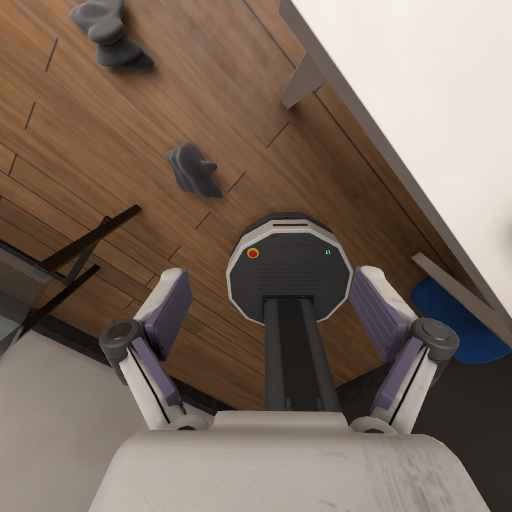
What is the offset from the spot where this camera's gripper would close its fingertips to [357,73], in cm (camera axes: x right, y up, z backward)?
(9.0, 19.4, -8.3)

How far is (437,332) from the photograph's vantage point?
3.30 inches

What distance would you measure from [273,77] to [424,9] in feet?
2.592

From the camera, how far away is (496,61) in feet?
0.692

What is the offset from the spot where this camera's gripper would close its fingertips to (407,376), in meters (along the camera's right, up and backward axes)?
(0.040, -0.022, 0.064)

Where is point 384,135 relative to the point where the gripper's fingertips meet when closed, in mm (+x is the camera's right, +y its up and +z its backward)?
(132, 148, -109)

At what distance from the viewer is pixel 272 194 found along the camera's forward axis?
3.460 feet

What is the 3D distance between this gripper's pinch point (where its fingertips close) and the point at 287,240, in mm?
769

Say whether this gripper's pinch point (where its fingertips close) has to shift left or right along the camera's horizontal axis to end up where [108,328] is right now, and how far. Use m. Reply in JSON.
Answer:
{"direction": "left", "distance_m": 0.068}

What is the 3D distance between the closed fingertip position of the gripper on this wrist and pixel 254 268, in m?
0.827

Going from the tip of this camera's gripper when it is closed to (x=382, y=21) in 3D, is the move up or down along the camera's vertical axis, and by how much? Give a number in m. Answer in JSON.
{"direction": "up", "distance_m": 0.225}

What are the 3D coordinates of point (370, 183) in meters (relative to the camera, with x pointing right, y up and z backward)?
(0.519, 0.329, -1.018)

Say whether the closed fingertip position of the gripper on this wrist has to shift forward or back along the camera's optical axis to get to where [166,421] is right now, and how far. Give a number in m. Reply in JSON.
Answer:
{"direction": "back", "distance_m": 0.067}

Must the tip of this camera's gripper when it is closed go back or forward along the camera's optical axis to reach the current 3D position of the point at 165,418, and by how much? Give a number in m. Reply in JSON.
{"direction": "back", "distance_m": 0.067}

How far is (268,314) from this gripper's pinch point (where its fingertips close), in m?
0.844

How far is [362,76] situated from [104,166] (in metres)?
1.141

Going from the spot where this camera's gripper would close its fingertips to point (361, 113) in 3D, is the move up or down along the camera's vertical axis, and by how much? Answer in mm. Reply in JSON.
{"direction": "up", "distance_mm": 175}

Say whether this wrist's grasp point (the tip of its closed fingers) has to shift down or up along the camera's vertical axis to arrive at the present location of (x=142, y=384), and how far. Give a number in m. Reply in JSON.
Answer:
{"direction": "down", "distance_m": 0.027}

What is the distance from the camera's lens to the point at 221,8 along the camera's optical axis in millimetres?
751

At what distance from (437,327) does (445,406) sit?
6.004 feet
